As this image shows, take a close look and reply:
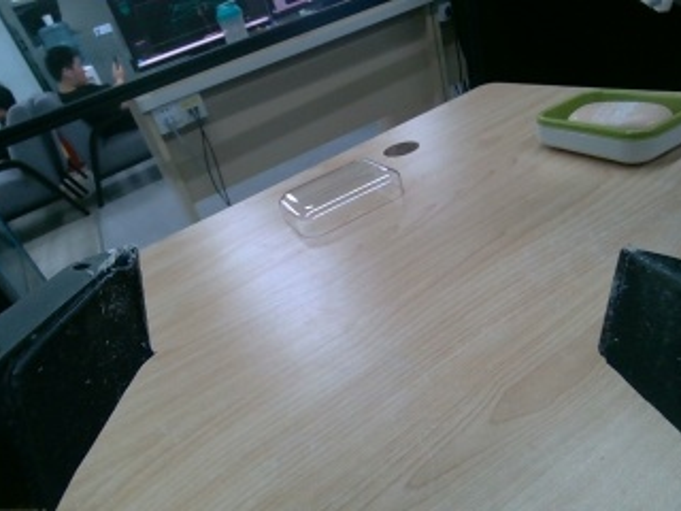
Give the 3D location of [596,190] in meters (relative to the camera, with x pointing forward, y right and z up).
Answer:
(0.427, 0.234, 0.059)

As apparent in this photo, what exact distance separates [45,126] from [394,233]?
78.2 cm

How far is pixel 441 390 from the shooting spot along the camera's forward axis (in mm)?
293

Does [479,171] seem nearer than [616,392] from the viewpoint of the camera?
No

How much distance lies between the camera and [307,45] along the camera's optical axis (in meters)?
1.475

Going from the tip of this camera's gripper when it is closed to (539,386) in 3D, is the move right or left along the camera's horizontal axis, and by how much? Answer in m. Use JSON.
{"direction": "right", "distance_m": 0.112}

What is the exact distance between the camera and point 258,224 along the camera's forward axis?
0.577m

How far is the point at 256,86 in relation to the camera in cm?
148.8

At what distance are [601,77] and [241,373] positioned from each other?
1.105 metres

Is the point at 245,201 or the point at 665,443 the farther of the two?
the point at 245,201

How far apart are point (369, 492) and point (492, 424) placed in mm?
79

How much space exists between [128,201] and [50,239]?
51.5 centimetres

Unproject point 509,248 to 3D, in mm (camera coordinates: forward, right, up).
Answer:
(393, 142, 6)

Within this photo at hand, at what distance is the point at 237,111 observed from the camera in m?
1.498

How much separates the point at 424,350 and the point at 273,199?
372 mm

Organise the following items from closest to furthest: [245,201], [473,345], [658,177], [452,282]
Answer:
[473,345]
[452,282]
[658,177]
[245,201]

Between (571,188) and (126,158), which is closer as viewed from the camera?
(571,188)

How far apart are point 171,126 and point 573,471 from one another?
1.454 meters

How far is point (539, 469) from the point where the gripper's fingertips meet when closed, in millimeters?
190

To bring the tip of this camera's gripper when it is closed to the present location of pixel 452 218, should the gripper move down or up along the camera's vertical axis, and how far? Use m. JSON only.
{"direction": "up", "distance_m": 0.039}

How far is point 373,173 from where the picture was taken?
580mm

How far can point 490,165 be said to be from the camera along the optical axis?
0.532 metres

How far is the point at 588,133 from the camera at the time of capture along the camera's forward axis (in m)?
0.458

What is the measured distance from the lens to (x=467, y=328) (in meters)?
0.330

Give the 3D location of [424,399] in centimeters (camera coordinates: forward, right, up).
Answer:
(29.1, 5.3, -9.0)

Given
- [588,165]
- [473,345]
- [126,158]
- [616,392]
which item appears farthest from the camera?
[126,158]

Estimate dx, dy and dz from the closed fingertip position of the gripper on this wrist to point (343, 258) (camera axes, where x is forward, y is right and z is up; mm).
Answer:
(343, -4, -1)
